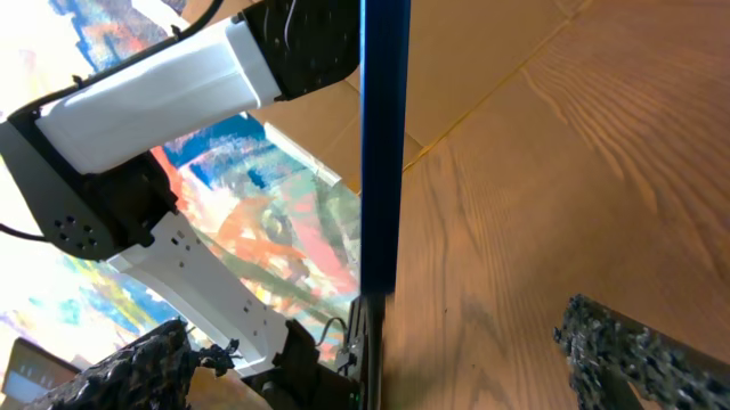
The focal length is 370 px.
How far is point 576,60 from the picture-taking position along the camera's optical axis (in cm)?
60.3

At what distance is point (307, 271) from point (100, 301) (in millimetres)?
879

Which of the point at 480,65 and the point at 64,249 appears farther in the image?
the point at 480,65

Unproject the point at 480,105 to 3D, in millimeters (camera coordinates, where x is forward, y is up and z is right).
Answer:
(811, 215, 262)

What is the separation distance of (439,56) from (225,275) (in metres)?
0.639

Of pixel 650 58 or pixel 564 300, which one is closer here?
pixel 564 300

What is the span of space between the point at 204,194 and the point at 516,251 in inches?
34.97

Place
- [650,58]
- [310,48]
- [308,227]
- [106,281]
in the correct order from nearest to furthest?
[310,48] → [650,58] → [308,227] → [106,281]

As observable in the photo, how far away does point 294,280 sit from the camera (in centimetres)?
119.1

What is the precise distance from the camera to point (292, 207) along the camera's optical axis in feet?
3.492

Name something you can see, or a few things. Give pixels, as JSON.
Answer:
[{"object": "phone", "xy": [382, 148]}]

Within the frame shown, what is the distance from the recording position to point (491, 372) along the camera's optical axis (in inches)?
14.75

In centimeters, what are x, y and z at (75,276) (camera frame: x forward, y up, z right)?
(135.2, -27.0, -105.5)

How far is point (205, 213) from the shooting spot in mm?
1091

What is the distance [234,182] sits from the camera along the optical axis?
103.7 cm

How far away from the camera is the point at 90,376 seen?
0.067 metres

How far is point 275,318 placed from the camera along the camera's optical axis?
43.8 centimetres

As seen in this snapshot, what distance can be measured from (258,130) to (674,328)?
894 millimetres
